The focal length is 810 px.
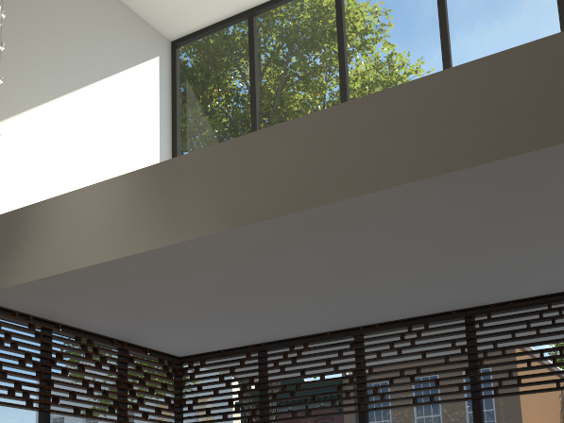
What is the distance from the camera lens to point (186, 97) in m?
7.94

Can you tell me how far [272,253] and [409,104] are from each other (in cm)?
116

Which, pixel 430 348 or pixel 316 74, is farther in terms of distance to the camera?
pixel 316 74

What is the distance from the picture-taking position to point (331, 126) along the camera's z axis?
13.5 ft

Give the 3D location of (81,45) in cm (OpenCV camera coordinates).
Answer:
(-165, -133, 698)

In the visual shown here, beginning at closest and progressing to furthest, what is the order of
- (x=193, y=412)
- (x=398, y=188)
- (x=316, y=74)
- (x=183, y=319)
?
(x=398, y=188) → (x=183, y=319) → (x=193, y=412) → (x=316, y=74)

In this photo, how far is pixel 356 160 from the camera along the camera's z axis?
398 centimetres

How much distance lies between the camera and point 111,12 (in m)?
7.48

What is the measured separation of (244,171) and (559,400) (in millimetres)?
2724

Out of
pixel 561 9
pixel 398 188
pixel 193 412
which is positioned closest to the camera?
pixel 398 188

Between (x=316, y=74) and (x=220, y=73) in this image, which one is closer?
(x=316, y=74)

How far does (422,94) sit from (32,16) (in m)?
3.78

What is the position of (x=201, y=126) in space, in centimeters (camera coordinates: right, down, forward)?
(-74, -76, 773)

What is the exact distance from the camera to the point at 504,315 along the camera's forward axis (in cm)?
574

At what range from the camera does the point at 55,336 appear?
569 cm

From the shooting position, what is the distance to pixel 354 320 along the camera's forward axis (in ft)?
19.7

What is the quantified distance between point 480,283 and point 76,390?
9.81ft

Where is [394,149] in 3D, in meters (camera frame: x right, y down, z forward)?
(0.52, -0.27, 3.90)

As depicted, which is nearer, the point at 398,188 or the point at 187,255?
the point at 398,188

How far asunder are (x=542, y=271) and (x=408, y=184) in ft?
5.61

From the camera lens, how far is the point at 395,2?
707cm

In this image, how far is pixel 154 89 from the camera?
7.78 metres

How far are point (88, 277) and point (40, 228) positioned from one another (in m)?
0.44
